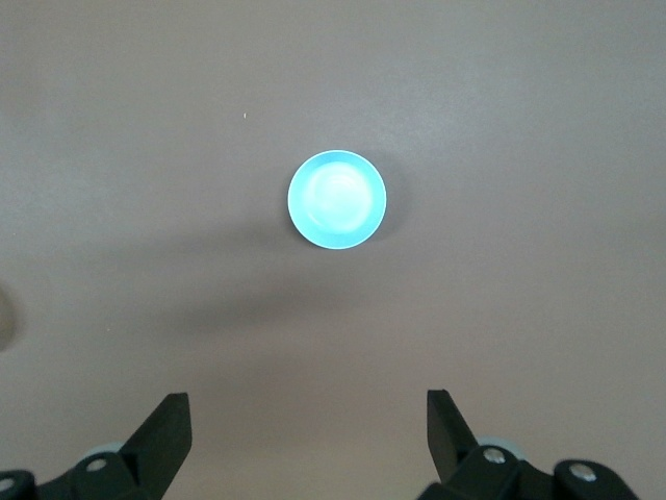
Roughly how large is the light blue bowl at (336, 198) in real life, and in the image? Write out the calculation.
Actual span ≈ 12.3 cm
Edge pixels: (336, 150), (336, 248)
Span in the image = 248 − 150 = 98 px
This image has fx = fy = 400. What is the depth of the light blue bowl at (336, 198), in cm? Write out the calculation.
Depth = focal length × actual span / span in the image = 400 × 12.3 / 98 = 50.2 cm
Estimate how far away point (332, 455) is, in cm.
60.7
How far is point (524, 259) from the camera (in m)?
0.54
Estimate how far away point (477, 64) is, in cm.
49.7
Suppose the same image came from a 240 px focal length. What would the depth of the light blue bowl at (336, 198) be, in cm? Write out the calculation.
Depth = focal length × actual span / span in the image = 240 × 12.3 / 98 = 30.1 cm
